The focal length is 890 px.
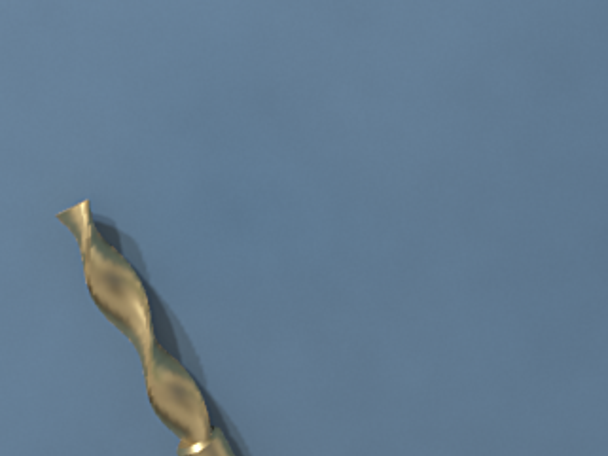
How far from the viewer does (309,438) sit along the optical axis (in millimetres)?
230

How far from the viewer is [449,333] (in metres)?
0.23

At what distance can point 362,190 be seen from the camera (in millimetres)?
222

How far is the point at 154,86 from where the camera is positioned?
8.33 inches

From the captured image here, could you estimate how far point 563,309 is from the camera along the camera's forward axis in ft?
0.76

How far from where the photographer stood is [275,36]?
0.21m

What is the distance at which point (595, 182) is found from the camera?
0.748 feet

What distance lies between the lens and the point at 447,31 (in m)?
0.22
